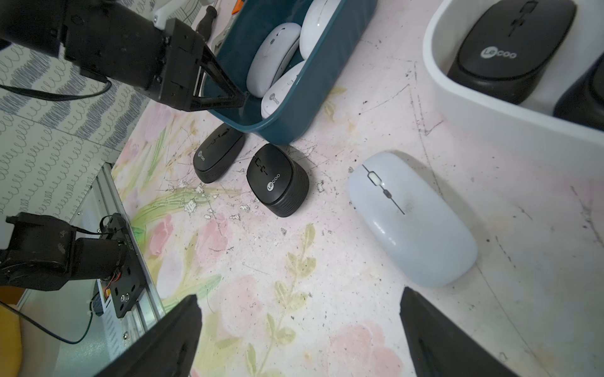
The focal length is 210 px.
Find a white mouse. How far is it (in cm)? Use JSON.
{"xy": [411, 218], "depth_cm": 16.2}
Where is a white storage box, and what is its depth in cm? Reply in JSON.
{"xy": [458, 97], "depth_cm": 13.5}
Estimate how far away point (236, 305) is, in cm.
25.0
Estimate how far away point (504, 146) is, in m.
0.16
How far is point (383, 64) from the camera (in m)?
0.24
